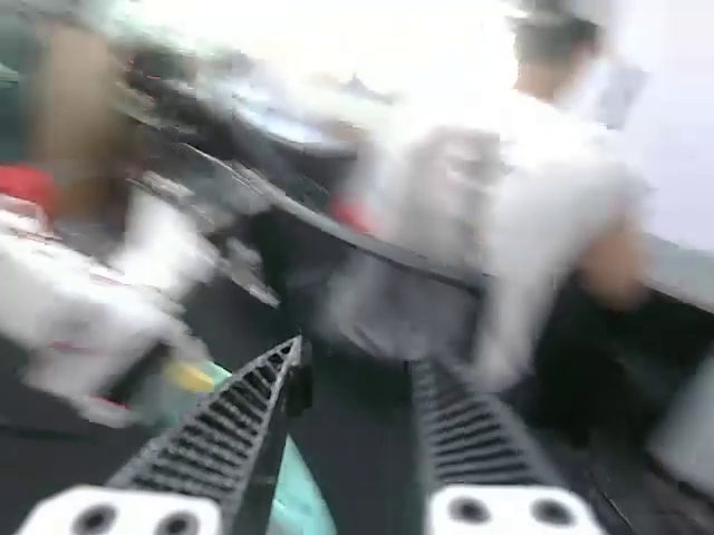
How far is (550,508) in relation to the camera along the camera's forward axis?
7.6cm

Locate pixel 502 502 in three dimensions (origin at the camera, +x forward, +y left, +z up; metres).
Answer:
(0.074, -0.022, -0.035)

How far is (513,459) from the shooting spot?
0.279 feet

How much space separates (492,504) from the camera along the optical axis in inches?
2.91

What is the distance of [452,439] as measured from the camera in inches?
3.52

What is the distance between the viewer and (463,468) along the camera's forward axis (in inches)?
3.28

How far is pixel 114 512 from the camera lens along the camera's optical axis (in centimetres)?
7.1

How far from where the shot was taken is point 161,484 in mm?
80

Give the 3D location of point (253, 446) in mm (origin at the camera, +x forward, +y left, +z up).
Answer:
(90, 17, -33)

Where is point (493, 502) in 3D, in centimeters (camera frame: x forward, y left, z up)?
(7.4, -2.1, -3.5)

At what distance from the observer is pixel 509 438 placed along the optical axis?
3.53 inches

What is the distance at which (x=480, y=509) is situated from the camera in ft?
0.24
